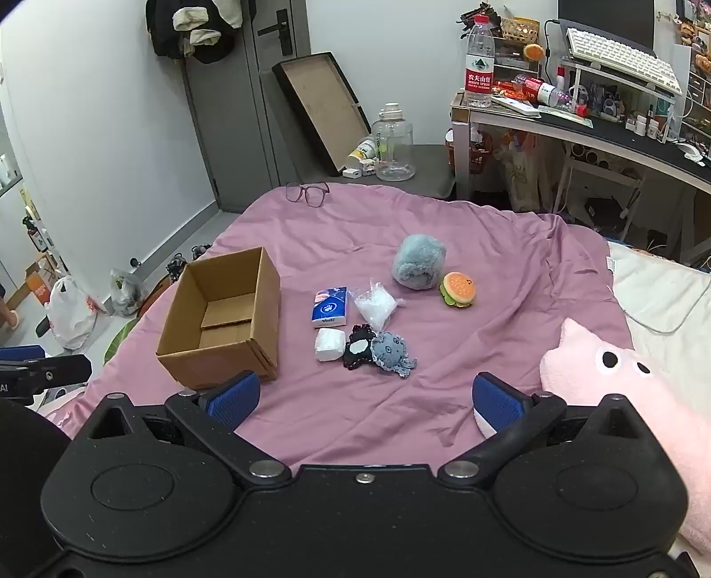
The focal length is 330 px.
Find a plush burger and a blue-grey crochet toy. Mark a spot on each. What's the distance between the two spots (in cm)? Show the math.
Plush burger: at (458, 289), depth: about 50.1 cm
Blue-grey crochet toy: at (391, 354), depth: about 42.8 cm
Gap in the image plane: about 13.9 cm
Depth gap = 50.1 - 42.8 = 7.3 cm
Straight-line distance = sqrt(gap in the image plane^2 + depth gap^2) = sqrt(13.9^2 + 7.3^2) = 15.7 cm
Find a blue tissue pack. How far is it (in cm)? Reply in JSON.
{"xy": [330, 307], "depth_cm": 51.0}
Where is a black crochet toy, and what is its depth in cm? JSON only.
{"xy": [358, 351], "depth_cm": 44.7}
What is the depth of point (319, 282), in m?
0.59
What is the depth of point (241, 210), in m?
1.78
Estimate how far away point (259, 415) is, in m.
0.41
